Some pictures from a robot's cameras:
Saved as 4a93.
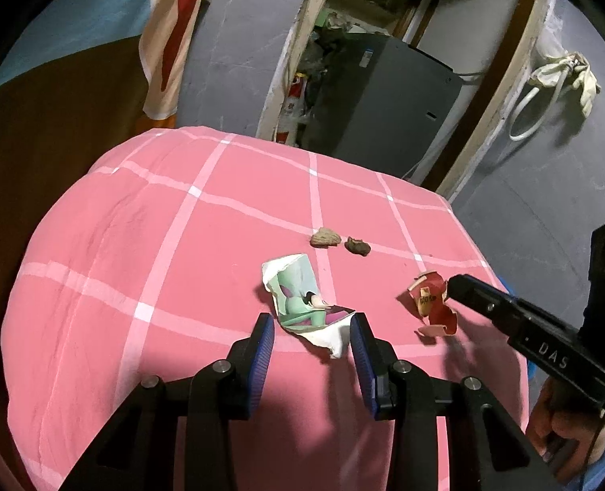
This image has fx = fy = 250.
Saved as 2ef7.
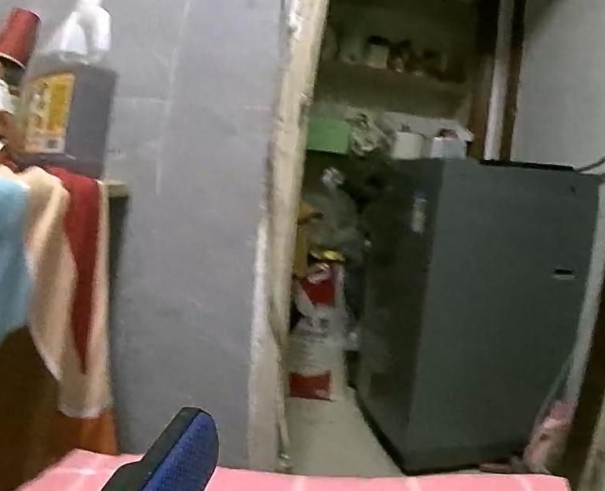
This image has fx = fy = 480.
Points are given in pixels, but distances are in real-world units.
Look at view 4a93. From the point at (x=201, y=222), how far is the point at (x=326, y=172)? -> 179 millimeters
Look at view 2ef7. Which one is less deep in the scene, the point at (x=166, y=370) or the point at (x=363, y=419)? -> the point at (x=166, y=370)
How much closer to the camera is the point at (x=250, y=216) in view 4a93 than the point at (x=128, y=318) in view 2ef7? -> 523 millimeters
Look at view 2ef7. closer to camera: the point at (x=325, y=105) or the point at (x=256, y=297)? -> the point at (x=256, y=297)
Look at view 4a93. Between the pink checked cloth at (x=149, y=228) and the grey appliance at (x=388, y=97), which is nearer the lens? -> the pink checked cloth
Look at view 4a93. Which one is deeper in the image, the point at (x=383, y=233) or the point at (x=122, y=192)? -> the point at (x=383, y=233)
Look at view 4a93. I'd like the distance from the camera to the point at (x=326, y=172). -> 289 millimeters
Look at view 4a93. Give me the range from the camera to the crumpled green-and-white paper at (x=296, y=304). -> 132 millimeters
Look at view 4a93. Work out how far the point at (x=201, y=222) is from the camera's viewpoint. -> 158 millimeters
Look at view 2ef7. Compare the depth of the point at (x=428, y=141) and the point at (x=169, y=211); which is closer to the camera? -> the point at (x=169, y=211)
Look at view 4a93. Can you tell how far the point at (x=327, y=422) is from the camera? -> 95 millimeters
